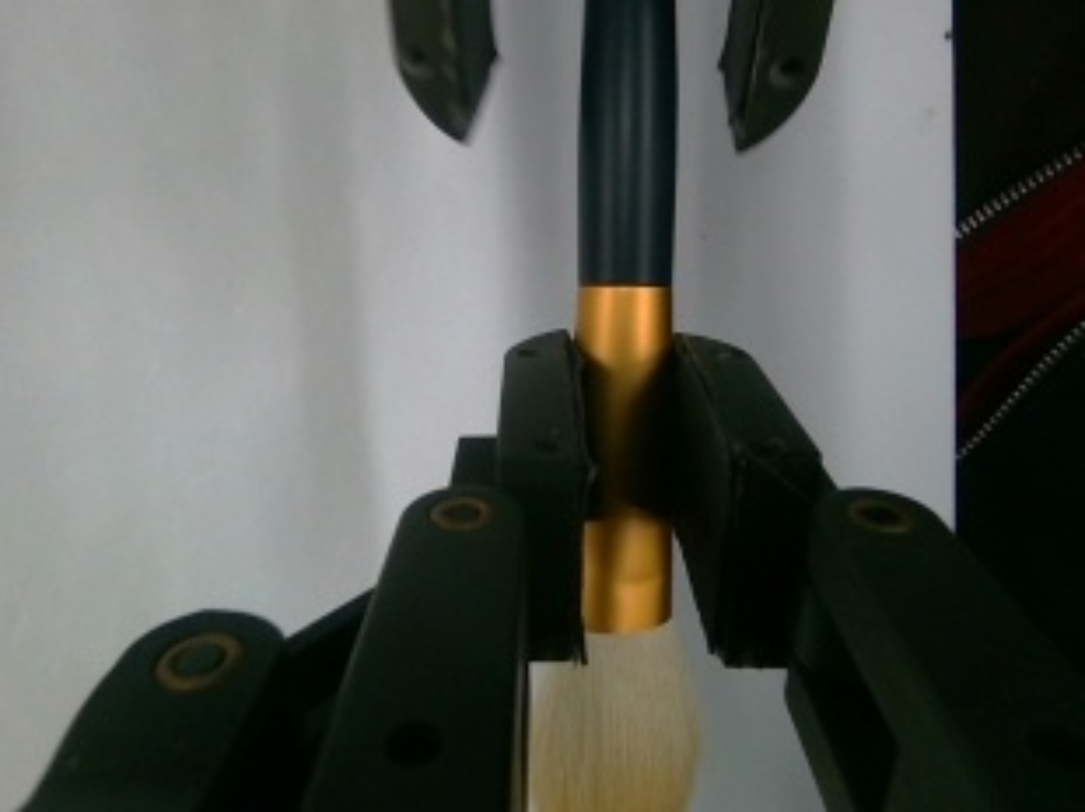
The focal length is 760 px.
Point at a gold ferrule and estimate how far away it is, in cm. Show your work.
Position in the image: (624, 344)
Endpoints: (624, 288), (624, 631)
Size in the image = 631 − 288 = 343 px
Real size ≈ 4.1 cm
Distance from the camera = focal length × real size ÷ size in the image = 760 × 4.1 ÷ 343 = 9.1 cm
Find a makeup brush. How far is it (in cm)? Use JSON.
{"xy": [614, 729], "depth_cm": 9.3}
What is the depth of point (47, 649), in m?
0.178
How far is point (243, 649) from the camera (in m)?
0.059
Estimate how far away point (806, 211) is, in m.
0.190
